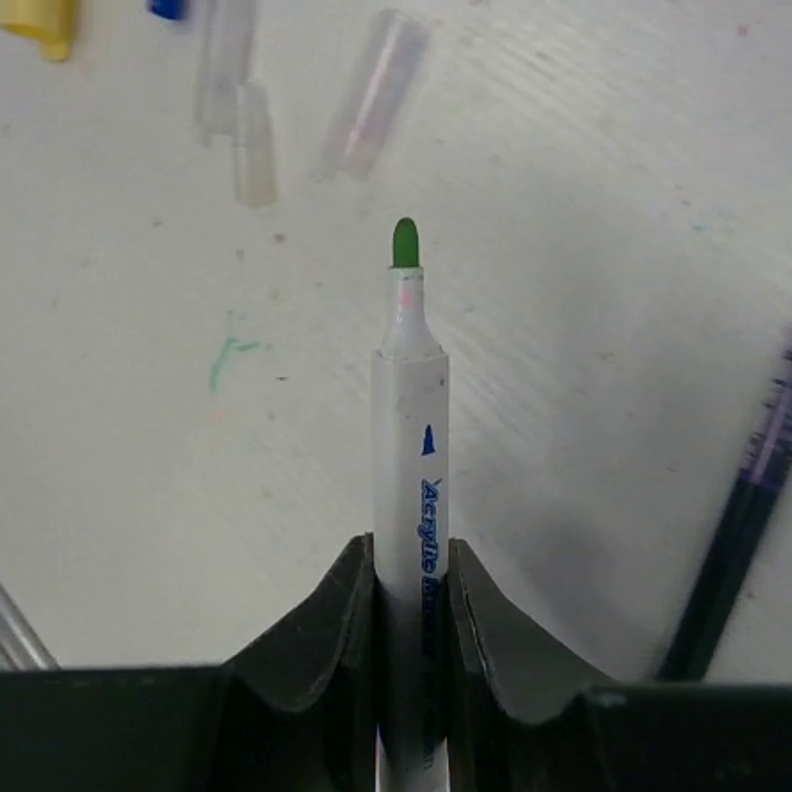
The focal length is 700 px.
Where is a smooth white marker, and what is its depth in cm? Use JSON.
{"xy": [410, 363], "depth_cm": 10.8}
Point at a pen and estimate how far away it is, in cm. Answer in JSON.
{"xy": [773, 449], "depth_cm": 14.5}
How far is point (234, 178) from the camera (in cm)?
20.9
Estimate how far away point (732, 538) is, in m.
0.15
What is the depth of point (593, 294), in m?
0.16
